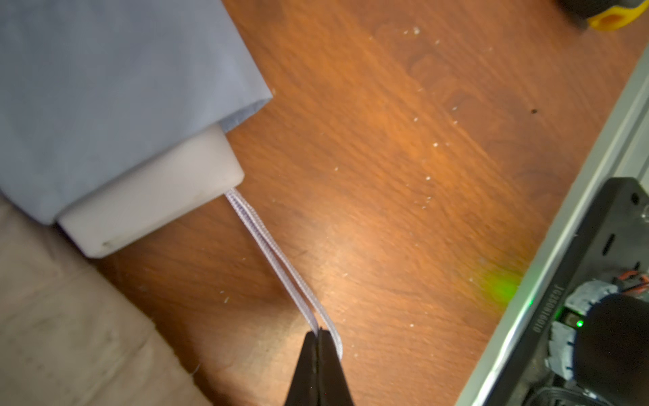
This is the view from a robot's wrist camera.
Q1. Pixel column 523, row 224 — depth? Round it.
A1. Roughly 15cm.

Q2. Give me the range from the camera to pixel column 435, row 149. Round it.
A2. Roughly 12cm.

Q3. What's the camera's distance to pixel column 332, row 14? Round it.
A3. Roughly 10cm.

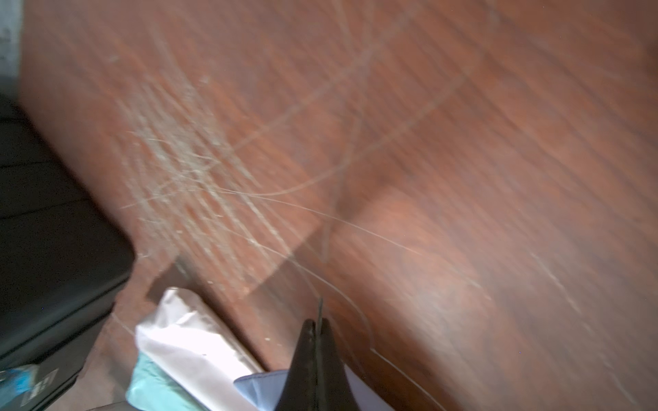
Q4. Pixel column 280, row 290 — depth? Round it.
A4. Roughly 15cm.

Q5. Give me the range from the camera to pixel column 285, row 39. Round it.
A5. Roughly 11cm.

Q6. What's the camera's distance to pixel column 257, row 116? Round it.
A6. Roughly 13cm.

